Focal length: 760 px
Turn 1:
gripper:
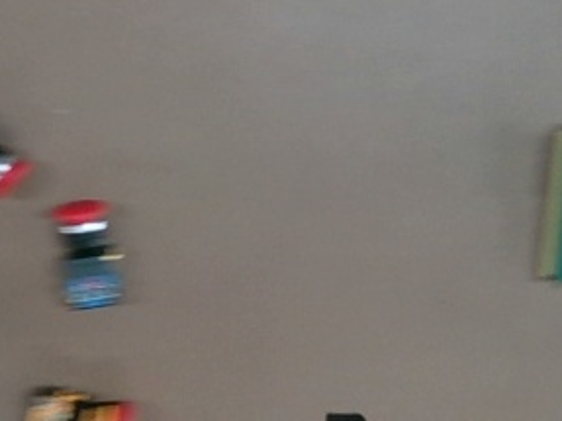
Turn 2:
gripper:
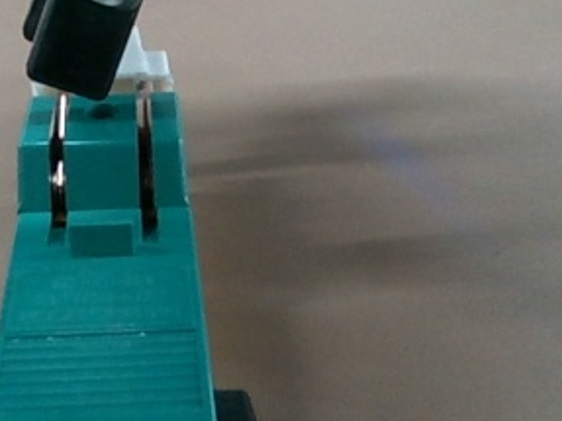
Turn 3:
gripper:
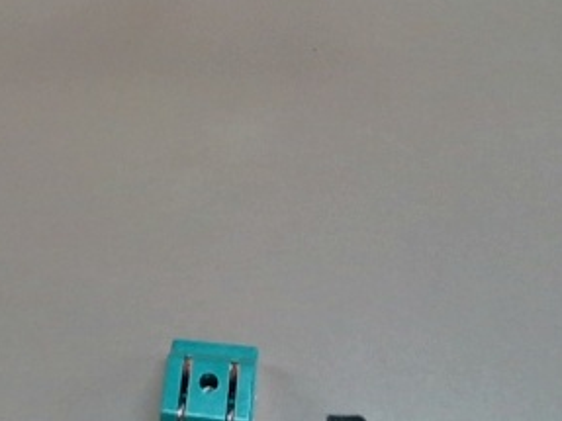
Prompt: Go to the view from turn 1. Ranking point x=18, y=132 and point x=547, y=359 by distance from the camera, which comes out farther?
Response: Point x=547, y=359.

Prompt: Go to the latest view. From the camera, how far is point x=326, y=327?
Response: 41.3 cm.

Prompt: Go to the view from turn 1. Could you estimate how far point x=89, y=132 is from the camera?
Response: 56.2 cm.

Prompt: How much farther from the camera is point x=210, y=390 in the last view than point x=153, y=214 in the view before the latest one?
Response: 16.8 cm.

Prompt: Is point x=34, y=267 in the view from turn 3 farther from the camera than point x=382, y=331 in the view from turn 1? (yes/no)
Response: No.

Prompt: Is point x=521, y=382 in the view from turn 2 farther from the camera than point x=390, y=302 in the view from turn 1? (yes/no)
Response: No.

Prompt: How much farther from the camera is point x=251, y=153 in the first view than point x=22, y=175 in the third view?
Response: 14.4 cm.

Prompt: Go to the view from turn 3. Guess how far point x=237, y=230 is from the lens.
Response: 44.0 cm.

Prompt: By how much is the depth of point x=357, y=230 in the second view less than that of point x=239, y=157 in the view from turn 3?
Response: 23.8 cm.

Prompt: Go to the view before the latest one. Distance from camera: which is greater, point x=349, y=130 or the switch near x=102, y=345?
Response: Point x=349, y=130.

